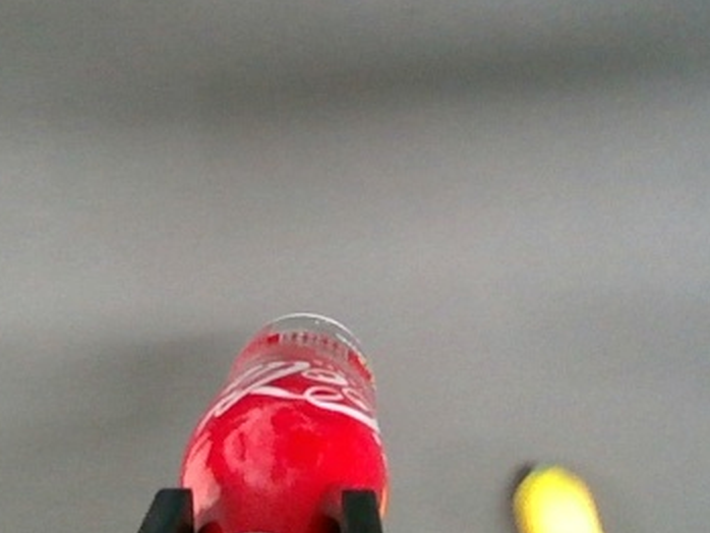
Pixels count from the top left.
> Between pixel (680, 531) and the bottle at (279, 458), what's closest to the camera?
the bottle at (279, 458)
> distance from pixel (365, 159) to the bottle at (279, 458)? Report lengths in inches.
around 14.4 inches
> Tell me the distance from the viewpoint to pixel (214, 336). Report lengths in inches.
around 20.0 inches
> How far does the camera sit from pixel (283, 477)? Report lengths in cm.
around 14.5 centimeters
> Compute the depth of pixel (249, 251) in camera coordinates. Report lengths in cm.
around 50.2 centimeters
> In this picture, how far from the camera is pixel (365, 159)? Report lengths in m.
around 0.500 meters
